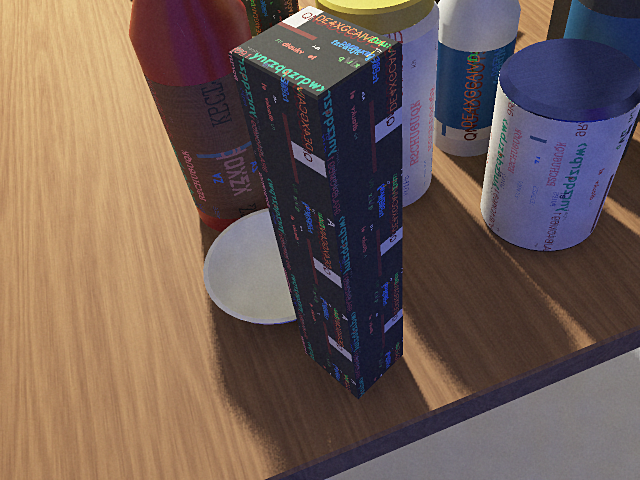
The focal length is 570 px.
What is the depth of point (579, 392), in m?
1.139
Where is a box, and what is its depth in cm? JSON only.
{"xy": [332, 182], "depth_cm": 19.2}
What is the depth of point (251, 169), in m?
0.369
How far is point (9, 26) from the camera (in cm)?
65.8
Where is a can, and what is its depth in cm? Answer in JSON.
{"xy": [557, 141], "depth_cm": 29.6}
